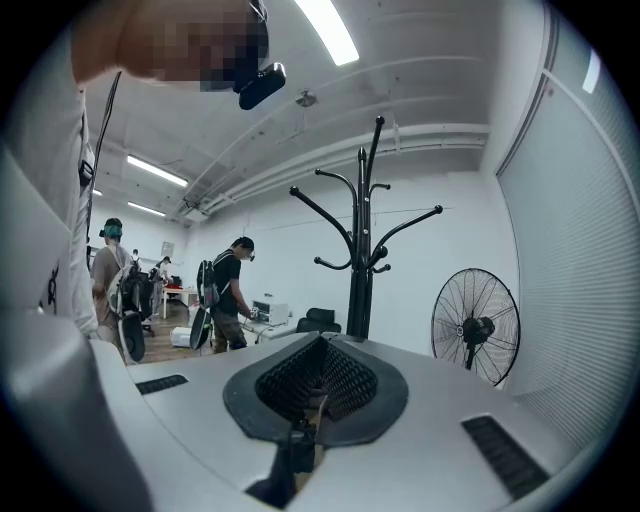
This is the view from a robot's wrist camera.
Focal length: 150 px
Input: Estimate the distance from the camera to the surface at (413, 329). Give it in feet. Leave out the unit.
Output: 4.2
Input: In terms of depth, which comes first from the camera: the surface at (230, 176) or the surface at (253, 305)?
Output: surface at (253, 305)
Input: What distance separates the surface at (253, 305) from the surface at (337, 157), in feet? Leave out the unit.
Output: 6.8
